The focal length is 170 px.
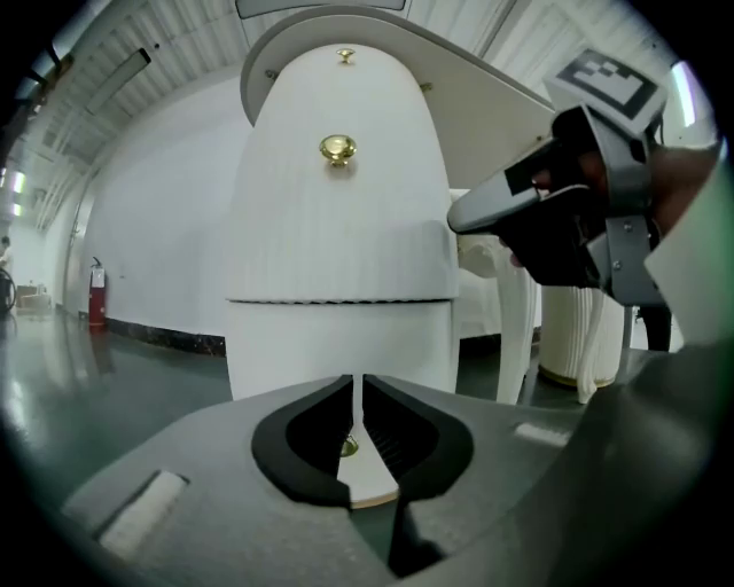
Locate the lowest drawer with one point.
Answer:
(333, 344)

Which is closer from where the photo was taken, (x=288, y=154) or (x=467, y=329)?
(x=288, y=154)

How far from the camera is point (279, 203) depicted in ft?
0.415

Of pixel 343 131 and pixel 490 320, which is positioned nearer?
pixel 343 131

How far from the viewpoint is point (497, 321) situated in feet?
2.158

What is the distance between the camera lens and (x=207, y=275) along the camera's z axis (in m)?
0.576

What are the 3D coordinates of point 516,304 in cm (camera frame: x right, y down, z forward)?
(17.4, 1.4, 16.3)

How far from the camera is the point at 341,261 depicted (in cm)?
12.9

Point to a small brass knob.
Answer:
(346, 445)

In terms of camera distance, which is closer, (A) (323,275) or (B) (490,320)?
(A) (323,275)

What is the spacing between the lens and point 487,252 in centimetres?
21.2

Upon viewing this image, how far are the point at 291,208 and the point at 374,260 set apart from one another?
8.0cm

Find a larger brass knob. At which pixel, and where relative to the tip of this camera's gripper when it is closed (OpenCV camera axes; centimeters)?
(337,148), offset (-3.0, -16.4, 0.0)

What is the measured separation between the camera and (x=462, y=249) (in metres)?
0.282

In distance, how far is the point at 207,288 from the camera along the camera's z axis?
0.575 metres

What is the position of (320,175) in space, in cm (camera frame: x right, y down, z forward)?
(-3.9, -9.8, 12.8)

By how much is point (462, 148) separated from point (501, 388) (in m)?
1.093

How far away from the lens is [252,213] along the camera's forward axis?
0.135 m

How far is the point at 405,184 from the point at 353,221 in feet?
0.212

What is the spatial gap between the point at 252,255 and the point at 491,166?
1.180 metres
